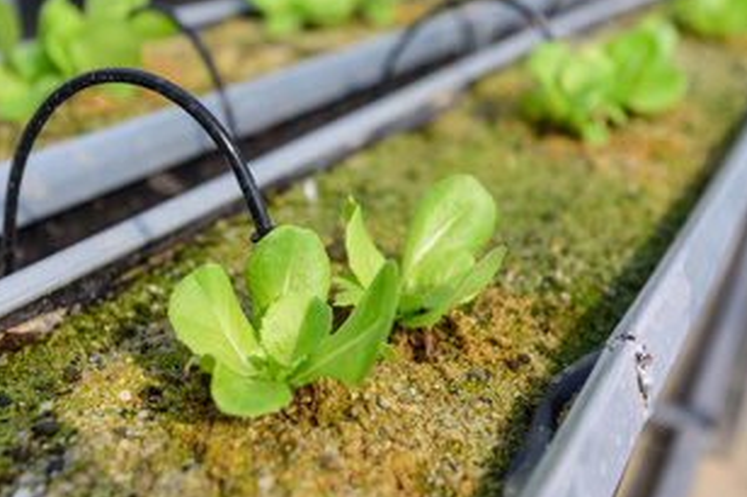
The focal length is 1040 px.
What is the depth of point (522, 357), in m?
0.572
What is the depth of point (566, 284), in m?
0.661
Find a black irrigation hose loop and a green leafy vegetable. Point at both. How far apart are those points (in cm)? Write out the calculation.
Black irrigation hose loop: at (156, 88), depth ≈ 49.7 cm
Green leafy vegetable: at (280, 323), depth ≈ 50.1 cm
Difference across the image ≈ 12.8 cm
Depth difference = 50.1 − 49.7 = 0.4 cm
Straight-line distance = √(difference across the image² + depth difference²) = √(12.8² + 0.4²) = 12.8 cm
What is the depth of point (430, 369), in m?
0.554
